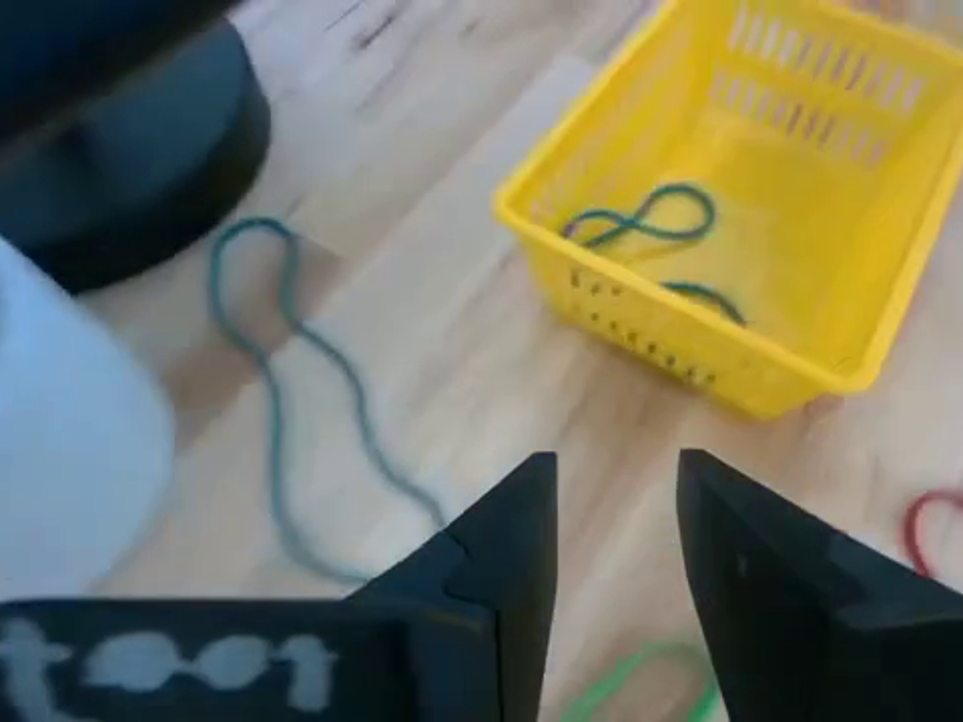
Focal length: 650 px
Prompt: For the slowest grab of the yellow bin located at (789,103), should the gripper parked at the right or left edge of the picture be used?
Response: Left

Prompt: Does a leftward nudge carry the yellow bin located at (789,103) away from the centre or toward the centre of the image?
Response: Toward the centre

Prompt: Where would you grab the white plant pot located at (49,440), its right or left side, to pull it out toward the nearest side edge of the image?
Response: Left

